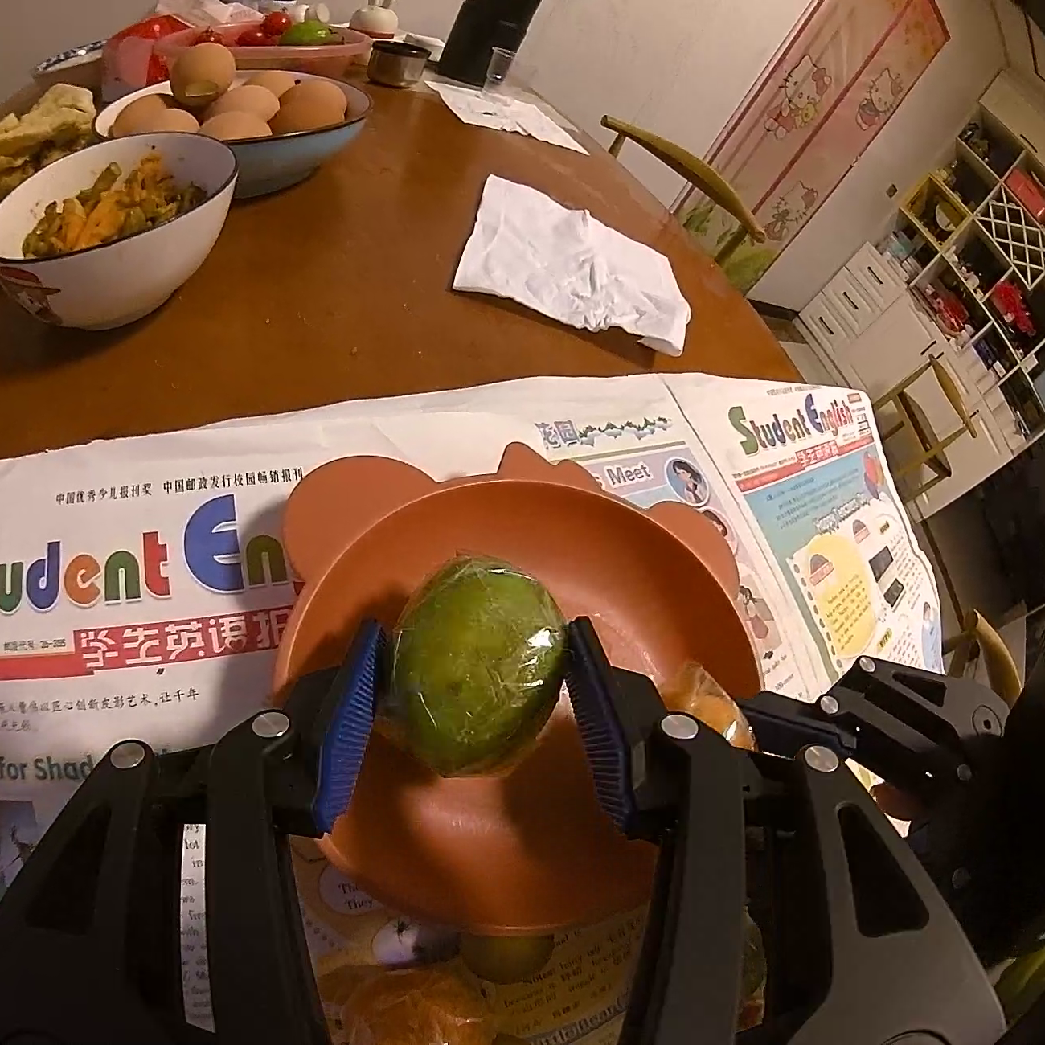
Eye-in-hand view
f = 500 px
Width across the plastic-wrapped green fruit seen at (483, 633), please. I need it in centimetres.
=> 3.9
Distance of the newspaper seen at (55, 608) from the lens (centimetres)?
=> 10.6
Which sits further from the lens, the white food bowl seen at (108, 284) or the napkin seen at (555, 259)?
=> napkin
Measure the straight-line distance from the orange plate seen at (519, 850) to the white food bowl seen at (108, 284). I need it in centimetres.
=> 22.6
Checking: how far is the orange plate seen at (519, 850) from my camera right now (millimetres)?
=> 120
